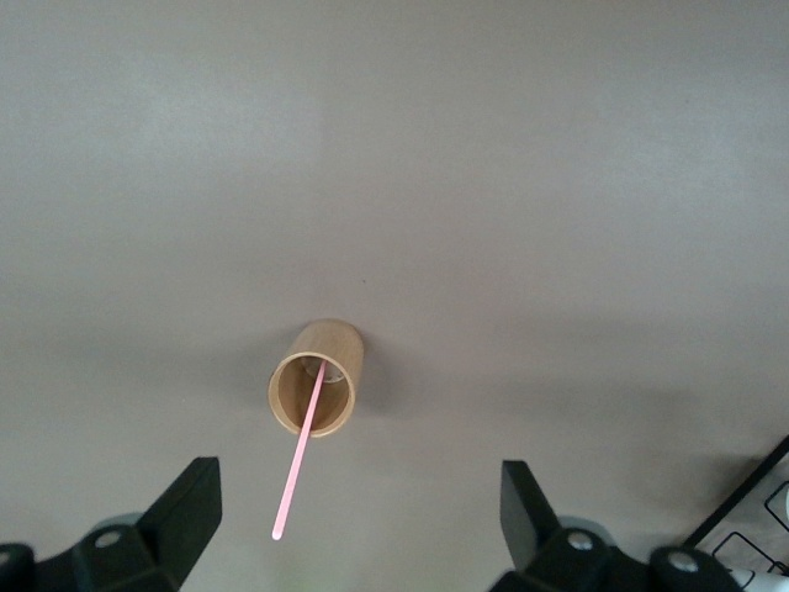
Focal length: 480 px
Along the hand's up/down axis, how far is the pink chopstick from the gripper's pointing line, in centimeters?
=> 13.2 centimetres down
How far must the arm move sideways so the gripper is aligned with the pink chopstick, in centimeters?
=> 7.7 centimetres to the left
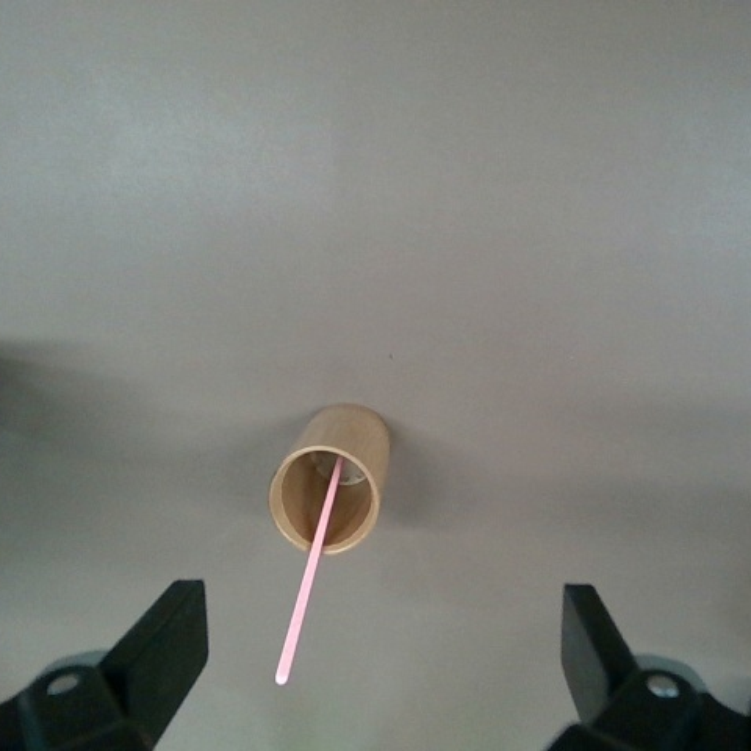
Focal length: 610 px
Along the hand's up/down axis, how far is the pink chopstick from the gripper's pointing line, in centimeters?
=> 13.6 centimetres down
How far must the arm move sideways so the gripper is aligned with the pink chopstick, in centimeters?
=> 7.5 centimetres to the left
